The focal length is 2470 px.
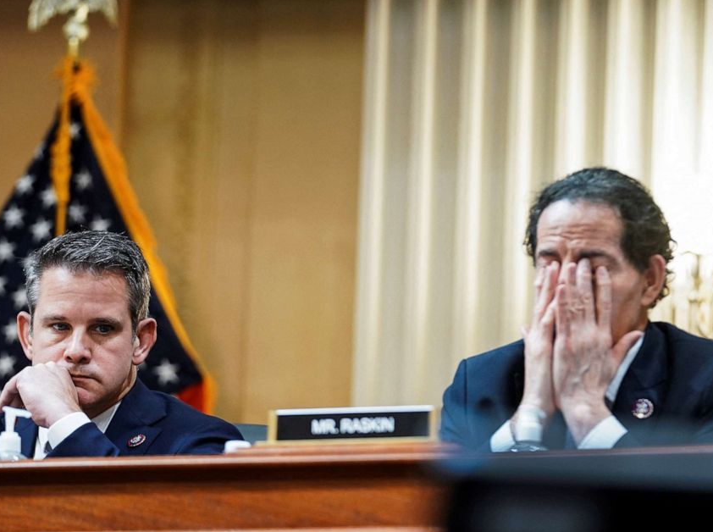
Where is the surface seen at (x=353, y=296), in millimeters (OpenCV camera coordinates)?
(-14, 145, 11913)

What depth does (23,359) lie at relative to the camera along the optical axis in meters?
10.8

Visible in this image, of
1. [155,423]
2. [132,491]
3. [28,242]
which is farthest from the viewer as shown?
[28,242]

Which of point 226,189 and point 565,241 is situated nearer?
point 565,241

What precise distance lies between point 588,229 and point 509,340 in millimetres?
5512

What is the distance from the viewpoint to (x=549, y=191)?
576 cm

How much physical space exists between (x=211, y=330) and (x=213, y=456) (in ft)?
27.0

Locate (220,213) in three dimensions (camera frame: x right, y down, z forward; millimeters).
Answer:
(-664, -254, 12075)

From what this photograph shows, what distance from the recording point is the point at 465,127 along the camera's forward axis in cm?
1148

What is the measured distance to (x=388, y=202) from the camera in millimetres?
11573

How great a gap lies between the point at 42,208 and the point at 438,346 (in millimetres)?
1899

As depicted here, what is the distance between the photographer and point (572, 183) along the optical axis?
568 centimetres

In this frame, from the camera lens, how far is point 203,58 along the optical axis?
12283 millimetres

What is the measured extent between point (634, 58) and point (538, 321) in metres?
5.65

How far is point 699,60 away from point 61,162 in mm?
2885

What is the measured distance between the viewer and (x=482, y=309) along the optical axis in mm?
11297

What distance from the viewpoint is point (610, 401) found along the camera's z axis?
17.3 feet

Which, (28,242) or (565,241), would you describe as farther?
(28,242)

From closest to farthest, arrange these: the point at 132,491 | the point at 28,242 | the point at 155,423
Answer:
the point at 132,491 → the point at 155,423 → the point at 28,242

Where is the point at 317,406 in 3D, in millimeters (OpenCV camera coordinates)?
(-186, 663, 11703)

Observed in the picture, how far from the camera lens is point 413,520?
347 centimetres

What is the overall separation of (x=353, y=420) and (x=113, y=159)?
7.58m

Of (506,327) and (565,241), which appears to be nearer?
(565,241)
